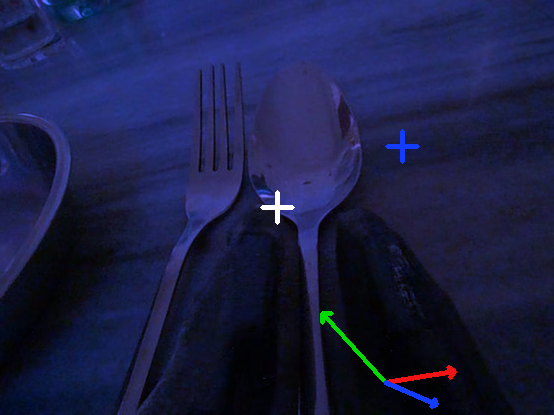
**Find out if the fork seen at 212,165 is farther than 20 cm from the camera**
No.

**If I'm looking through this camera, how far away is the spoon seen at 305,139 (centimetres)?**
Around 12.5 cm.

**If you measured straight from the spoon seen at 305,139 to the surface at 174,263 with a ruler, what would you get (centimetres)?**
Straight line: 6.2 cm.

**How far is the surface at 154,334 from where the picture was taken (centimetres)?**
Somewhere near 8.4 cm.

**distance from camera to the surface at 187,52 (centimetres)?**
About 19.9 cm.

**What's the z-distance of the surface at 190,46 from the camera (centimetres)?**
I'd estimate 20.5 cm.

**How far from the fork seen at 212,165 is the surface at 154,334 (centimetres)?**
Best guess: 6.1 cm.

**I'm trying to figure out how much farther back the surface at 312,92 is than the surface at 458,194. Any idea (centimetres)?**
2.8 cm farther.

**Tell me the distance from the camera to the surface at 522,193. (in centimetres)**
9.7 cm or so.

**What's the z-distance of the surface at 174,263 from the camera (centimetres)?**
The surface at 174,263 sits about 9.8 cm away.

